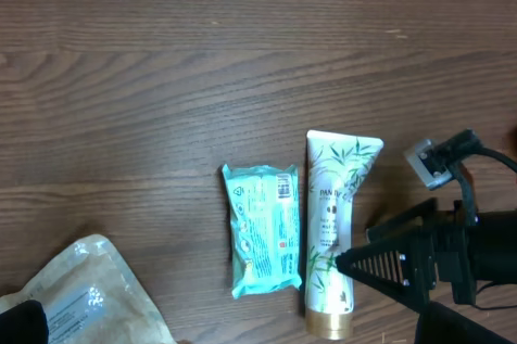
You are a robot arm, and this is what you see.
If the tube were packed so it is in the same image column as the green packet located at [261, 186], would that mean pushing it left?
Answer:
yes
From the camera's view, which side of the tube should you push, left or right, to slide it toward the green packet located at [261, 186]?
Answer:
right
